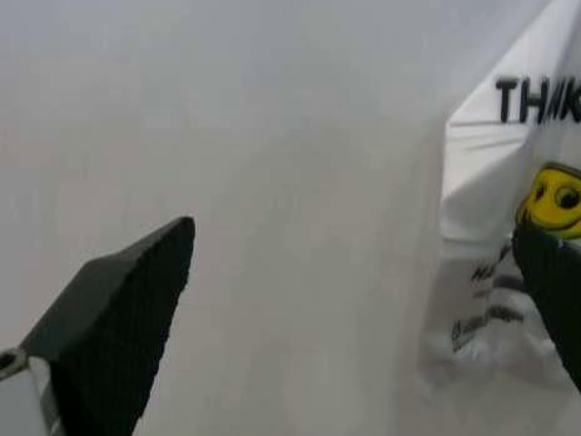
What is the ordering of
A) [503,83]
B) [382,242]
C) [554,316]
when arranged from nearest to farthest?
[554,316] < [503,83] < [382,242]

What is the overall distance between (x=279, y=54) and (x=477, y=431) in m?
0.457

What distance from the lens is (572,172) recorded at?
1.374 ft

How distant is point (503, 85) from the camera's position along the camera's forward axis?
37.9 cm

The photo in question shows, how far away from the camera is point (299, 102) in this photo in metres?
0.413

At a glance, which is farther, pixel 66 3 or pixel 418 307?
pixel 418 307

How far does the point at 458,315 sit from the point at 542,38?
225 mm

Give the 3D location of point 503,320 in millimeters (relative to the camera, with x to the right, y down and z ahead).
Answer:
(259, 93, 473)

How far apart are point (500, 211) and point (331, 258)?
18.2cm

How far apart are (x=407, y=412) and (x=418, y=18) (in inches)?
14.51

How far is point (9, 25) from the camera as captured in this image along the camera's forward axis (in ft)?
1.300

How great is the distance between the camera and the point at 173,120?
1.376 ft

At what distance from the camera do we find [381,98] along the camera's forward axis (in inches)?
16.21

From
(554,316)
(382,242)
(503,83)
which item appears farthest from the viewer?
(382,242)

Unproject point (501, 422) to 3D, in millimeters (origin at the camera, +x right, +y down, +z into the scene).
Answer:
(293, 212, 538)

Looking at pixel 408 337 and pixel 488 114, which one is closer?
pixel 488 114

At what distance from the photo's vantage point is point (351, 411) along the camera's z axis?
20.77 inches

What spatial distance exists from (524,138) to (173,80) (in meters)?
0.342

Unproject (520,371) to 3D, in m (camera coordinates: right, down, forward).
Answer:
(0.289, 0.145, 0.488)

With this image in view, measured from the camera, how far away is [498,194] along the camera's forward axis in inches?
15.32

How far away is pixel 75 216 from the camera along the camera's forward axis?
449mm

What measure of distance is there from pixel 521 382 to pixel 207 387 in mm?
411
